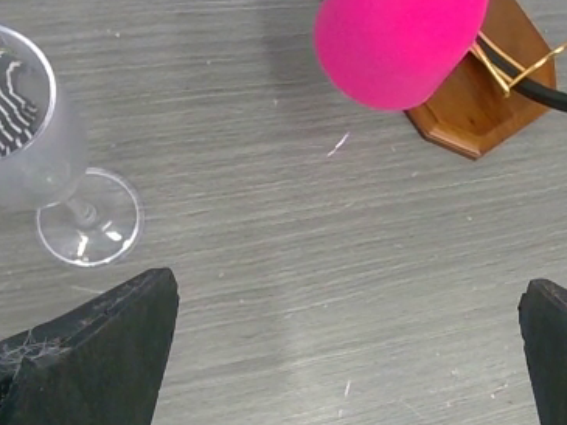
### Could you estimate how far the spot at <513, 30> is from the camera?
476mm.

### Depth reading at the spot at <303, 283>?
426mm.

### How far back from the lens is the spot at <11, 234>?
413mm.

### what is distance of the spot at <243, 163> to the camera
440mm.

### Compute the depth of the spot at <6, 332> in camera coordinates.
401mm.

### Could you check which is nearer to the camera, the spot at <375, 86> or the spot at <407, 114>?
The spot at <375, 86>.

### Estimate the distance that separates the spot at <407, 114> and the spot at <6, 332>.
310mm.

